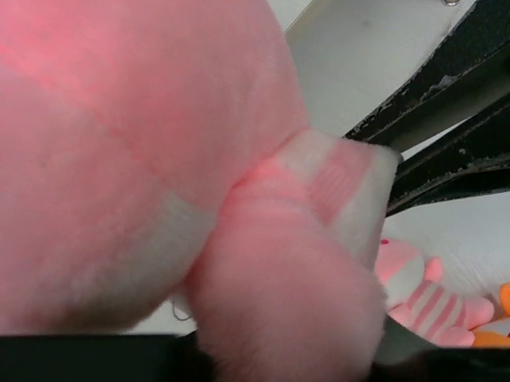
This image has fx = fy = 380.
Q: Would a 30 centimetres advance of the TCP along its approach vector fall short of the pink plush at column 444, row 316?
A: no
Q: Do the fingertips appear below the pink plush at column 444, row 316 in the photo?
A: No.
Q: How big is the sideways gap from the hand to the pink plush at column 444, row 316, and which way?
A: Maybe 16.4 centimetres to the right.
